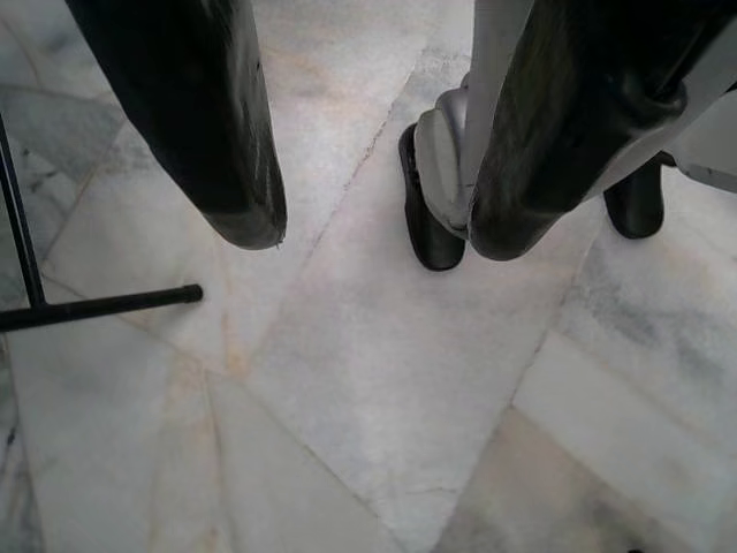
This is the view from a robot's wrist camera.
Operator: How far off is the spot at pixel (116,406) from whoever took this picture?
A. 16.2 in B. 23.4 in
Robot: B
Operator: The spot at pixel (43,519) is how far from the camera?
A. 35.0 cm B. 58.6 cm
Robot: B
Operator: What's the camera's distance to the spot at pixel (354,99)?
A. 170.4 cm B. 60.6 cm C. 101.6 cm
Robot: B
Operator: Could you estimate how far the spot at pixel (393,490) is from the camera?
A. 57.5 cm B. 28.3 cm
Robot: A
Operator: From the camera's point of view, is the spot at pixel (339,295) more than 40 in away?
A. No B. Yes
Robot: A
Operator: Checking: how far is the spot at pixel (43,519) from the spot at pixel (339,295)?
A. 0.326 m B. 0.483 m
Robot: B
